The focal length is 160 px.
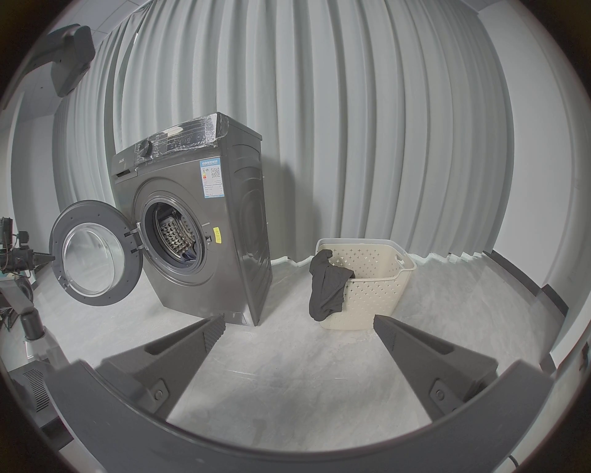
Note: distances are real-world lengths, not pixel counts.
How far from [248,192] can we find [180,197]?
9.64 inches

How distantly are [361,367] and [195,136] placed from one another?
3.177 feet

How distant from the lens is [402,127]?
0.755 meters

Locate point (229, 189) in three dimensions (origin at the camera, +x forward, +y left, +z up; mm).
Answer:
(439, 197, 135)

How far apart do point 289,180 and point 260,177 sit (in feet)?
0.800

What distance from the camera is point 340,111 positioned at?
73.8 centimetres

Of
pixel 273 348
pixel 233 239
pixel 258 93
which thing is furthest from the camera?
pixel 258 93

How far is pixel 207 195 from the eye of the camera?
1.415ft

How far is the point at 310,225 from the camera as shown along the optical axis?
3.645 feet

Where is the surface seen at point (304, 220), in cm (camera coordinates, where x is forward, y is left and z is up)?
(106.2, -5.6, 10.6)

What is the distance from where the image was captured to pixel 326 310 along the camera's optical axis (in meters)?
0.530

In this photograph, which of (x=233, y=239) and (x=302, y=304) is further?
(x=302, y=304)

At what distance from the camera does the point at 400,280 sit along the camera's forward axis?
521 mm

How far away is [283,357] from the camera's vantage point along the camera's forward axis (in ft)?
1.821

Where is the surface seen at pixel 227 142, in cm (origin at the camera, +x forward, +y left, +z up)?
(39.6, 19.8, 26.7)

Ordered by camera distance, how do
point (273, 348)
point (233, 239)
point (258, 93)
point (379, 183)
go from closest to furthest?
point (233, 239), point (273, 348), point (258, 93), point (379, 183)

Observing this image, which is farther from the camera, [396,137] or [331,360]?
[396,137]

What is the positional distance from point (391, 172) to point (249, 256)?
0.959 meters

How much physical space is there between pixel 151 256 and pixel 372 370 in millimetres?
1067

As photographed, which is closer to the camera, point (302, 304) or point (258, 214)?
point (258, 214)

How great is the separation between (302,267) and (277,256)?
0.644ft

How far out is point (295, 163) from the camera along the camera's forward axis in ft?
2.864

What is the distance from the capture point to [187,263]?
0.631 metres
